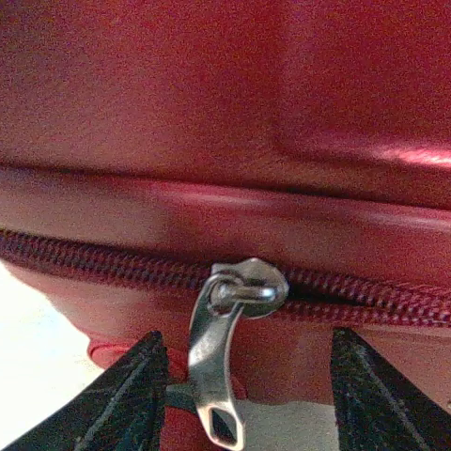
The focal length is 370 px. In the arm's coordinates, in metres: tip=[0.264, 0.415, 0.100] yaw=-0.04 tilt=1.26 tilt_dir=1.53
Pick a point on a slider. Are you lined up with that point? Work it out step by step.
Slider: at (243, 287)
Going straight down, the gripper lands at: (249, 348)
Error right in the image ≈ -0.001 m
Error up in the image ≈ 0.008 m
Image right, in the arm's axes = (cos(yaw), sin(yaw)) = (cos(-0.04), sin(-0.04)) = (0.999, -0.040)
Image up, in the arm's axes = (-sin(yaw), cos(yaw)) = (0.040, 0.999)
Move = error right × image right + error up × image up = -0.001 × (0.999, -0.040) + 0.008 × (0.040, 0.999) = (-0.001, 0.008) m
Goal = tip + move = (0.264, 0.415) + (-0.001, 0.008) = (0.263, 0.423) m
Length of the move = √((-0.001)² + 0.008²) = 0.008 m
Lined up (within 0.02 m)? 0.008 < 0.02, so yes
